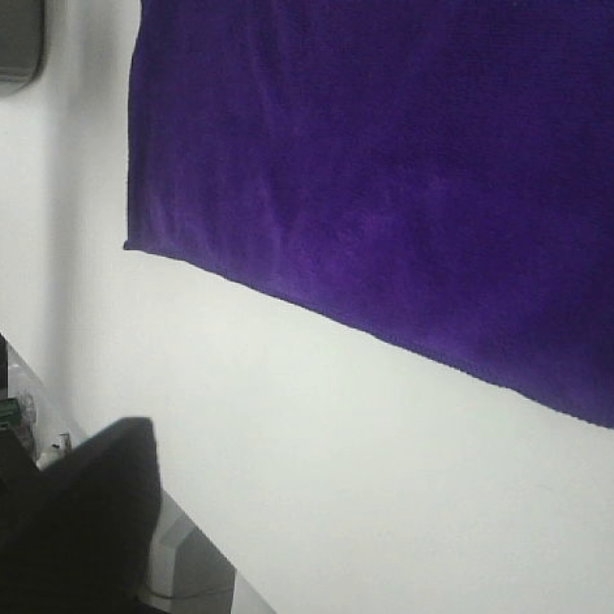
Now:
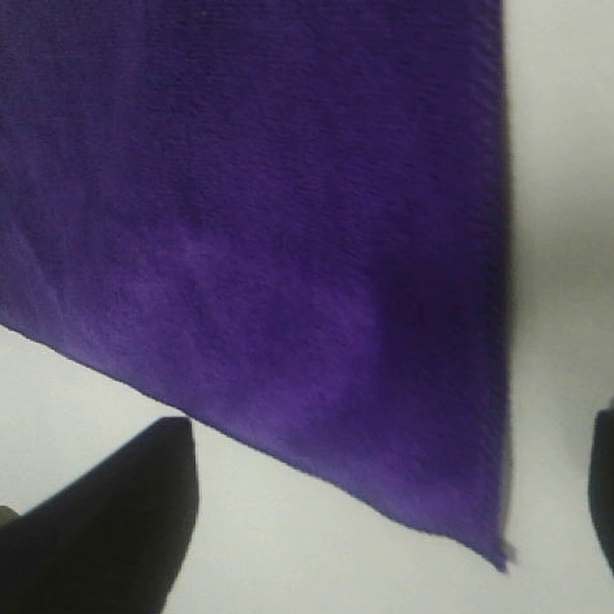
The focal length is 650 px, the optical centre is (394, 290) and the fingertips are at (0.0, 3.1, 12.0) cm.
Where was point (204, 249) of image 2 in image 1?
[446, 185]
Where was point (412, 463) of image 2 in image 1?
[604, 354]
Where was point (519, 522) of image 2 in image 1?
out of view
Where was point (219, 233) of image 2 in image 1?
[466, 172]
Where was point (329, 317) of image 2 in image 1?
[553, 235]
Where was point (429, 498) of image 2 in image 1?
[611, 386]
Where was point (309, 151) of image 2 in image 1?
[574, 103]
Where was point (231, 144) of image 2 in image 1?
[502, 100]
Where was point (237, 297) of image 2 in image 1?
[464, 225]
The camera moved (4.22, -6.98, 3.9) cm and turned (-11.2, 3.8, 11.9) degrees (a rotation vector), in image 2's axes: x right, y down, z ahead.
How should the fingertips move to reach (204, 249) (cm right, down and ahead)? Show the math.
Same point in image 1: (446, 185)
Lens distortion: small
Without the rotation = (446, 185) rotated by (11.2, -3.8, -11.9) degrees = (367, 45)
Shift in y = 45 − 249 = -204 px
Pixels from centre = 45 − 290 = -245 px
Depth = (focal length × move down − pixels from centre × move ahead) / shift = (650 × (-6.98) − (-245) × 3.9) / (-204) = (-4537 − (-955.5)) / (-204) = -3581.5 / (-204) = 17.6 cm
Right of the camera = (x − centre x) × depth / focal length = (204 − 394) × 17.6 / 650 = -5.1 cm
Down from the camera = (y − centre y) × depth / focal length = (249 − 290) × 17.6 / 650 = -1.1 cm
From the fingertips = (right, down, depth) − fingertips = (-5.1, -1.1, 17.6) − (0.0, 3.1, 12.0) = (-5.1, -4.2, 5.6) cm
Would the fingertips close on that exact spot? no
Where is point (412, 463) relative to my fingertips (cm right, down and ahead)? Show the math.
Same point in image 1: (604, 354)
Lens distortion: small
Without the rotation = (604, 354) rotated by (11.2, -3.8, -11.9) degrees = (554, 188)
Shift in y = 188 − 463 = -275 px
Pixels from centre = 188 − 290 = -102 px
Depth = (focal length × move down − pixels from centre × move ahead) / shift = (650 × (-6.98) − (-102) × 3.9) / (-275) = (-4537 − (-397.8)) / (-275) = -4139.2 / (-275) = 15.1 cm
Right of the camera = (x − centre x) × depth / focal length = (412 − 394) × 15.1 / 650 = 0.4 cm
Down from the camera = (y − centre y) × depth / focal length = (463 − 290) × 15.1 / 650 = 4.0 cm
From the fingertips = (right, down, depth) − fingertips = (0.4, 4.0, 15.1) − (0.0, 3.1, 12.0) = (0.4, 0.9, 3.1) cm
Would the fingertips close on that exact spot? no
